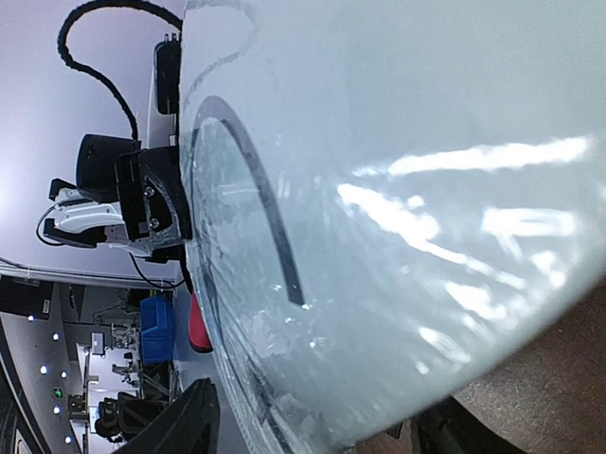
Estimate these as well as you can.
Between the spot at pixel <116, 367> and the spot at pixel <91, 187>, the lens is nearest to the spot at pixel <91, 187>.
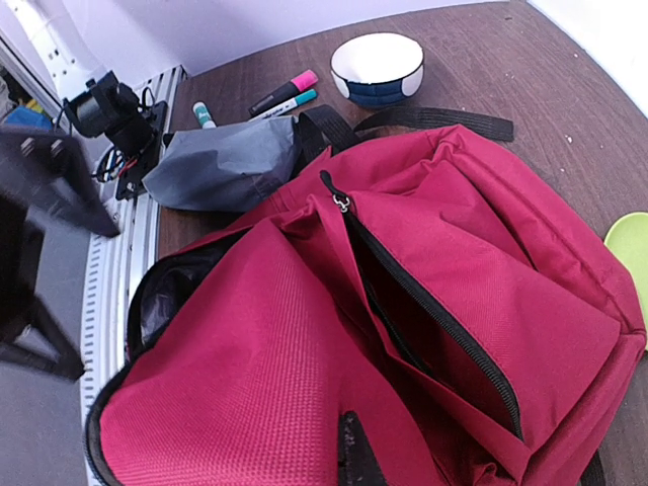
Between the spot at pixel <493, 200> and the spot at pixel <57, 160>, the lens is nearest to the spot at pixel <57, 160>.
